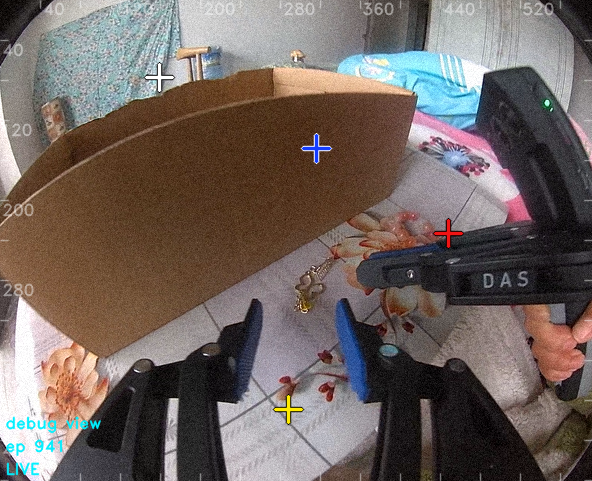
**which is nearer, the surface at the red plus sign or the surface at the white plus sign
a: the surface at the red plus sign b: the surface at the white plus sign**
a

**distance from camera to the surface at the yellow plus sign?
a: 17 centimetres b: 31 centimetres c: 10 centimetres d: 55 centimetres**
c

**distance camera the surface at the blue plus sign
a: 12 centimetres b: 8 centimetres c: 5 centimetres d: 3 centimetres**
a

